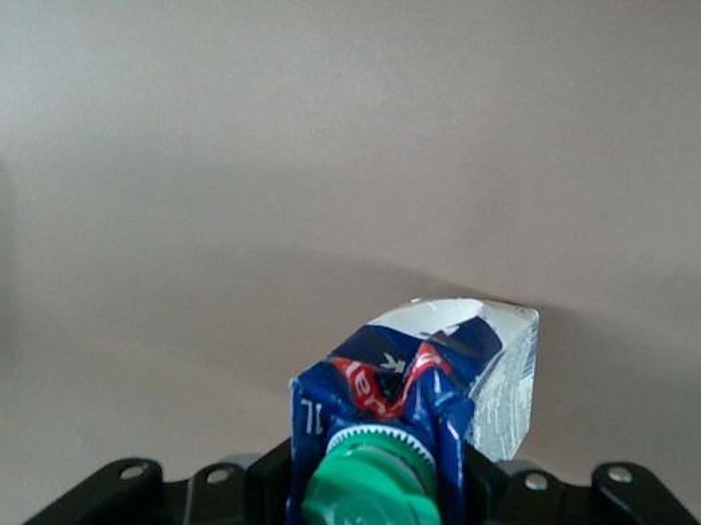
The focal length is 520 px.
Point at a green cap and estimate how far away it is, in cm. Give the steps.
Pixel: (370, 510)
Edge pixels: (306, 493), (435, 493)
Span in the image = 435 - 306 = 129 px
Physical span ≈ 2.8 cm
Distance from the camera = focal length * physical span / span in the image = 520 * 2.8 / 129 = 11.3 cm
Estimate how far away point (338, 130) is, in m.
0.324
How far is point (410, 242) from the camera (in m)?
0.321
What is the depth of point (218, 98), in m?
0.344
